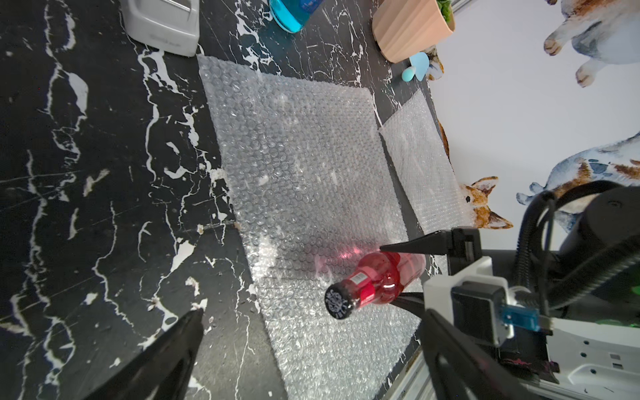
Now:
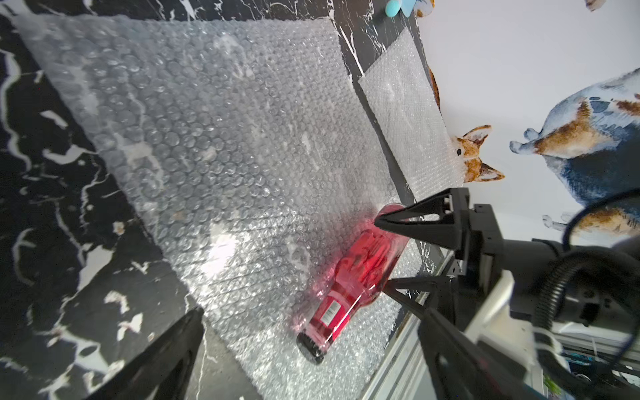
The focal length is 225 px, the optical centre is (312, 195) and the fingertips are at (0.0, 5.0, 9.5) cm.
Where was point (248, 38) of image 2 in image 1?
[296, 95]
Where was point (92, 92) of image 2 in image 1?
[195, 131]
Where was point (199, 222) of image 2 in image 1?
[252, 233]
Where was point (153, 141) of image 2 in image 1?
[229, 168]
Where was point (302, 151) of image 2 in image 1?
[331, 185]
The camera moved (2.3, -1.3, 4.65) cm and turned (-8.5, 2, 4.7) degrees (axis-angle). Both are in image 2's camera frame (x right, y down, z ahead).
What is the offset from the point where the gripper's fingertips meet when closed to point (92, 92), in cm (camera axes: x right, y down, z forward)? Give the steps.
In image 1: (195, 131)
Lens distortion: small
With the camera's turn undone = (195, 131) rotated by (8.5, -2, -4.7) degrees = (172, 103)
Shift in x = 172 - 92 = 80 px
Pixels from centre = 172 - 312 = -140 px
Depth = (focal length · move right - pixels from centre · move ahead) / shift = (225 · 2.3 - (-140) · 4.65) / 80 = (517.5 - (-651)) / 80 = 1168.5 / 80 = 14.6 cm
Right of the camera ≈ -14.4 cm
Down from the camera ≈ -6.3 cm
From the fingertips = (right, down, depth) - fingertips = (-14.4, -6.3, 14.6) - (0.0, 5.0, 9.5) = (-14.4, -11.3, 5.1) cm
Between the fingers? no
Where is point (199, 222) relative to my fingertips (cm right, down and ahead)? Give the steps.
In image 1: (252, 233)
Lens distortion: small
With the camera's turn undone = (252, 233) rotated by (8.5, -2, -4.7) degrees = (246, 205)
Shift in x = 246 - 199 = 47 px
Pixels from centre = 246 - 312 = -66 px
Depth = (focal length · move right - pixels from centre · move ahead) / shift = (225 · 2.3 - (-66) · 4.65) / 47 = (517.5 - (-306.9)) / 47 = 824.4 / 47 = 17.5 cm
Right of the camera = (x - centre x) · depth / focal length = (199 - 312) · 17.5 / 225 = -8.8 cm
Down from the camera = (y - centre y) · depth / focal length = (222 - 195) · 17.5 / 225 = 2.1 cm
From the fingertips = (right, down, depth) - fingertips = (-8.8, 2.1, 17.5) - (0.0, 5.0, 9.5) = (-8.8, -2.9, 8.0) cm
Between the fingers? no
